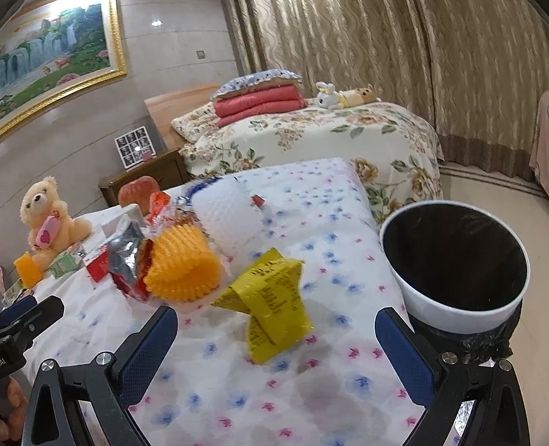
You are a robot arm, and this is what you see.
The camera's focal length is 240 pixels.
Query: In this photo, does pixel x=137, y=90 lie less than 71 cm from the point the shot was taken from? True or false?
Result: False
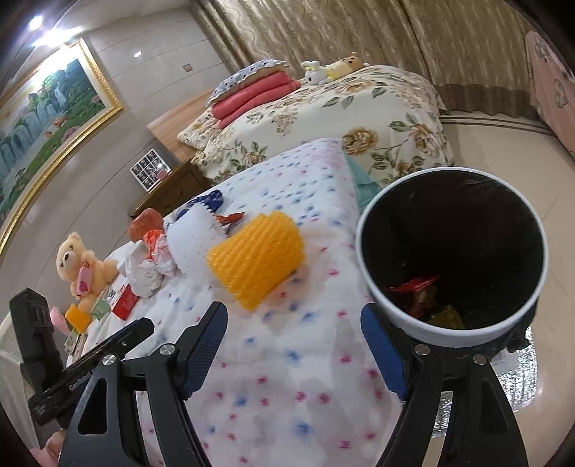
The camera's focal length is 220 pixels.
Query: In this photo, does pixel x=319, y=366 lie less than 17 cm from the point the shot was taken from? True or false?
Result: True
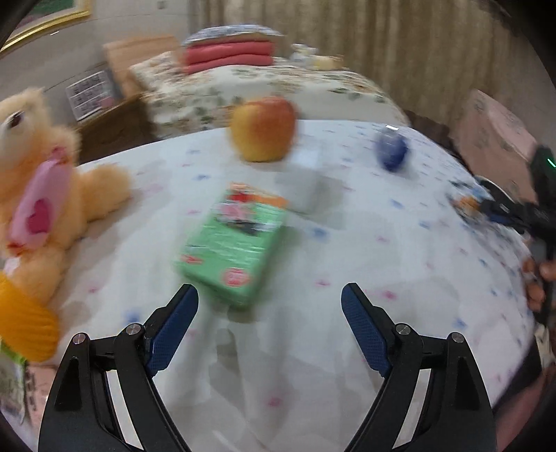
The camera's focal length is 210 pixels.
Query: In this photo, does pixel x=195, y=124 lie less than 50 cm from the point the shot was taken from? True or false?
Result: False
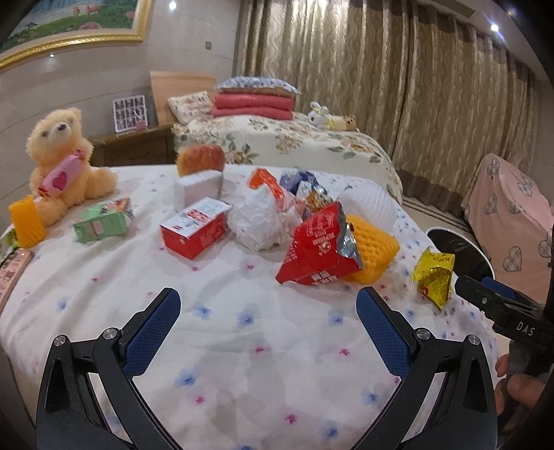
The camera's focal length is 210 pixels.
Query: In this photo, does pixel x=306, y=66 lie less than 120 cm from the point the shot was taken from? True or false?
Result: False
